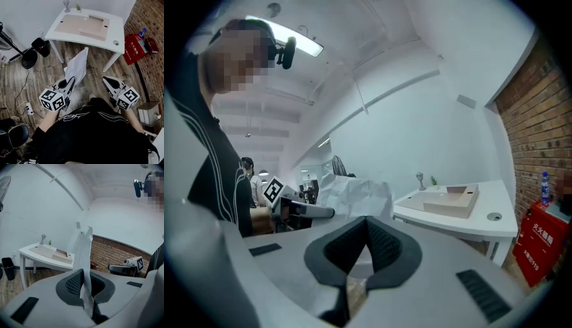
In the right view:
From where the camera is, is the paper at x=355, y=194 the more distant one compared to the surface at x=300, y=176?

No.

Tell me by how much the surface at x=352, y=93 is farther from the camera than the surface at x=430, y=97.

About 59 cm.

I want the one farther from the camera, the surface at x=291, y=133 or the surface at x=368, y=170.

The surface at x=291, y=133.

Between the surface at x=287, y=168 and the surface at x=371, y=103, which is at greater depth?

The surface at x=287, y=168.

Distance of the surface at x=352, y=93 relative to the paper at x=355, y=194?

About 190 cm.

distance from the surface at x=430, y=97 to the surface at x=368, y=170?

About 131 cm.

